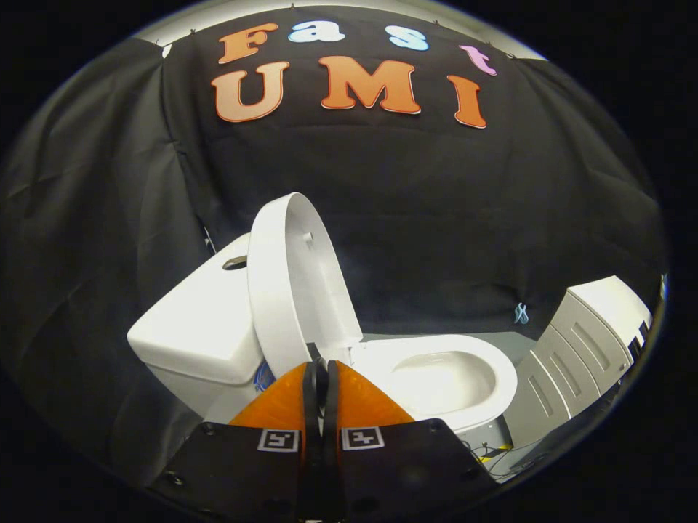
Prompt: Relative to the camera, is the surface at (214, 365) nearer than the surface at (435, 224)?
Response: Yes

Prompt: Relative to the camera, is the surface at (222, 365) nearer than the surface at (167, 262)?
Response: Yes

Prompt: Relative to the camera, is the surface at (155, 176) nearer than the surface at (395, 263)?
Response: Yes

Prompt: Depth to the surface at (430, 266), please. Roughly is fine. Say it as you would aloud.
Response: One hundred thirteen centimetres

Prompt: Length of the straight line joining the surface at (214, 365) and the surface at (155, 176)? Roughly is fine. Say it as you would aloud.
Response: Ninety-six centimetres

